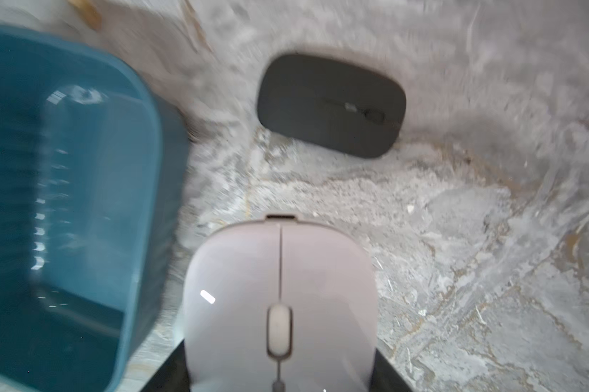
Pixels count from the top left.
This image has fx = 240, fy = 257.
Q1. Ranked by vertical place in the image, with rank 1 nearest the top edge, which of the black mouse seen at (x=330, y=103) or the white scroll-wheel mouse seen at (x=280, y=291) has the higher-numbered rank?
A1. the white scroll-wheel mouse

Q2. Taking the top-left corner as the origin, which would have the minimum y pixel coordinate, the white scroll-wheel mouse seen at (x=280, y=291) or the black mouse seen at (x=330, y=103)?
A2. the black mouse

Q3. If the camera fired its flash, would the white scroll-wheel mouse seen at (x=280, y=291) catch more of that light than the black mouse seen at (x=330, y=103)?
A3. yes

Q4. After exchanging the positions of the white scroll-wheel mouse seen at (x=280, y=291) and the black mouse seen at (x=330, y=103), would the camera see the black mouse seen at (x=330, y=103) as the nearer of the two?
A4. yes

